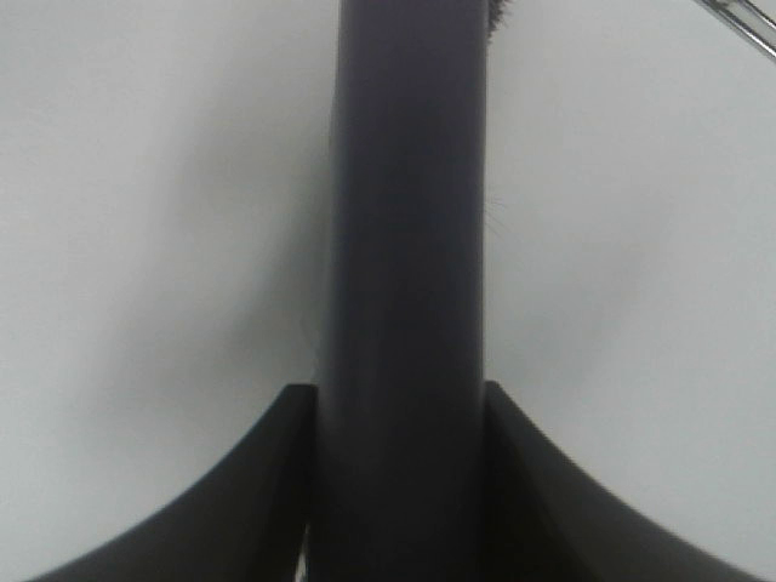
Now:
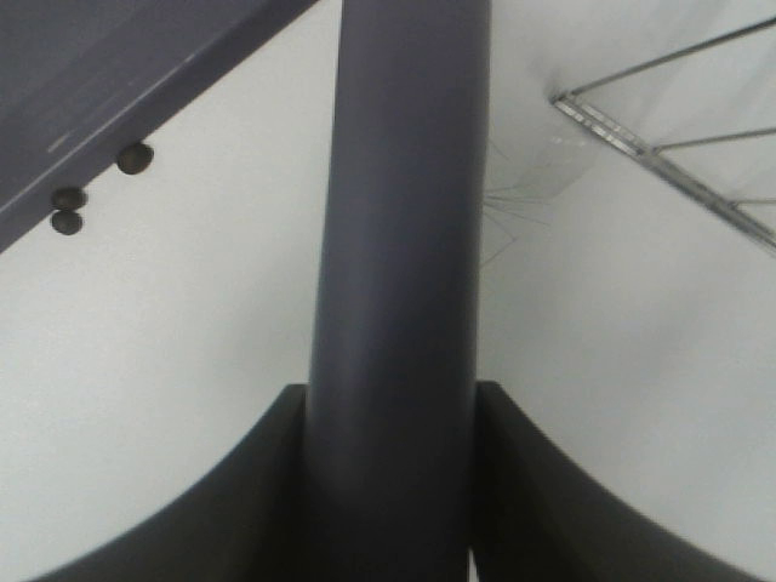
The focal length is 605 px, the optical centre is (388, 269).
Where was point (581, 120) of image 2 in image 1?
out of view
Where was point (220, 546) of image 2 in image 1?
on the gripper
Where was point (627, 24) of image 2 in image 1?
out of view
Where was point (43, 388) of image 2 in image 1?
out of view
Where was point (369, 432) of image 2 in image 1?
moved
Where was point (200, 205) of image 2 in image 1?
out of view
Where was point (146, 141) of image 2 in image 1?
out of view
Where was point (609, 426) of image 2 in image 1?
[500, 163]
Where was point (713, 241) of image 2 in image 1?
out of view
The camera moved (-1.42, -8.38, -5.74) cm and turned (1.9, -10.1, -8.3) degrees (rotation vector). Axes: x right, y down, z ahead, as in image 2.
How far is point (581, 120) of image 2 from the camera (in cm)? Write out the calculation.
In image 1: out of view, so can't triangulate
Estimated depth ~ 22.9 cm
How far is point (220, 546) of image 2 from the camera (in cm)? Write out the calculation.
In image 1: it moves with the camera, so can't triangulate
Estimated depth ~ 6.6 cm
